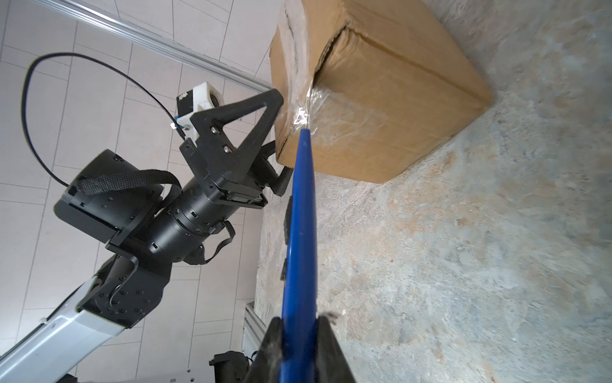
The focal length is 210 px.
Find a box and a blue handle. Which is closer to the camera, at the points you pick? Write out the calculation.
Box: at (377, 80), depth ≈ 15.7 cm
Blue handle: at (300, 282), depth ≈ 8.4 cm
Comparison: 8.4 < 15.7
Closer to the camera: blue handle
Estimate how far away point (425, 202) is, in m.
0.240
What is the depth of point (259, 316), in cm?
63.6
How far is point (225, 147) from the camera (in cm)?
18.2
